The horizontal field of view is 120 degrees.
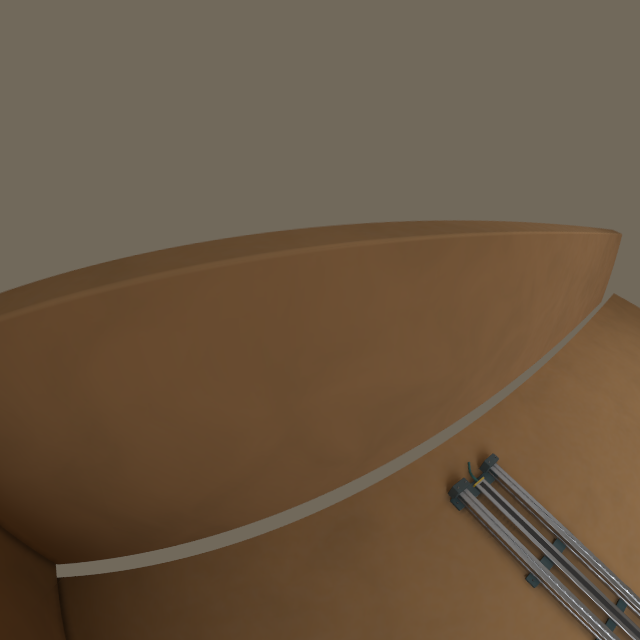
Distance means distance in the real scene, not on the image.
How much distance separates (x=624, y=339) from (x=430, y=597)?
9.854ft

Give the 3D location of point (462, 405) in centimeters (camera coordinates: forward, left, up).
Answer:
(122.4, -63.4, -38.0)

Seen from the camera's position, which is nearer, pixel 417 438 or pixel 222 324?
pixel 222 324

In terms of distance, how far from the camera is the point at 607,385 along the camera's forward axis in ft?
4.652

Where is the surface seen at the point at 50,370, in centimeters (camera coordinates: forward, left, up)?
(36.6, 45.0, -8.4)

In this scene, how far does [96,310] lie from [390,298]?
0.574m

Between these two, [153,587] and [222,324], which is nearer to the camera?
[222,324]

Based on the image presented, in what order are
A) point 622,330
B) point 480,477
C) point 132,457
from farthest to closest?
1. point 622,330
2. point 480,477
3. point 132,457

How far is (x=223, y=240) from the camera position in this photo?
55.5 cm

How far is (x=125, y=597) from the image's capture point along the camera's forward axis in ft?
1.770

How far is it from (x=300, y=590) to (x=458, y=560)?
0.528m

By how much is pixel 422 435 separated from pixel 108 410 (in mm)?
1109

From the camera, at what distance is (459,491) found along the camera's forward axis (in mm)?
918

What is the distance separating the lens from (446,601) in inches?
23.85

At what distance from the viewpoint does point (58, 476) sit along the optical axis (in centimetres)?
44.1

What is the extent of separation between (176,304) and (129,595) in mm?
987

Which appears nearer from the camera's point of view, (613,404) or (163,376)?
(163,376)

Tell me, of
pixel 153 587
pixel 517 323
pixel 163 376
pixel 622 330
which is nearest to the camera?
pixel 163 376

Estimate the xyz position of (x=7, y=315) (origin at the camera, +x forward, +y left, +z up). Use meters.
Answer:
(0.295, 0.482, 0.007)

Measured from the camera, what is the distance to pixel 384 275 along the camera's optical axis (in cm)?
62.6

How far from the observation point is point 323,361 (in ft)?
2.152

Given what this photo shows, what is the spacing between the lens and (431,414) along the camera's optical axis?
1.085 meters

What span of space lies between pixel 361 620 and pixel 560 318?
6.547ft
